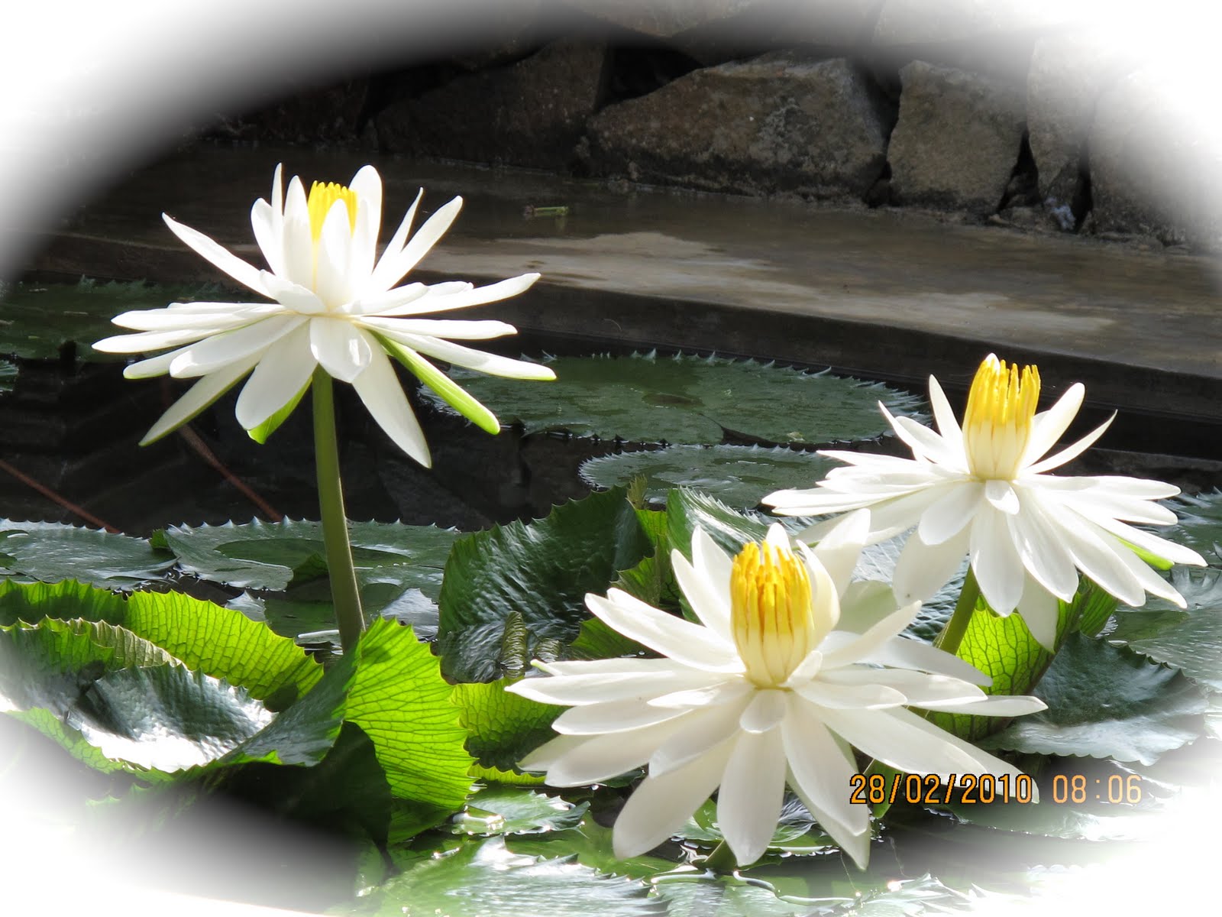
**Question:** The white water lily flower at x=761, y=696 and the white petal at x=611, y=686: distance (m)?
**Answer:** 0.050

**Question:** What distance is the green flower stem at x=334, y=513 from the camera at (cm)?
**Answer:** 73.0

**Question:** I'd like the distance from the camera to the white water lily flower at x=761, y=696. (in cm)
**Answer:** 59.5

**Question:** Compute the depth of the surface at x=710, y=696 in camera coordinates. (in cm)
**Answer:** 59.1

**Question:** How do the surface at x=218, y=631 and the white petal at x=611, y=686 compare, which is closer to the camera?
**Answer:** white petal at x=611, y=686

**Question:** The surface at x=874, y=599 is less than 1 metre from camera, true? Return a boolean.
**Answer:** true

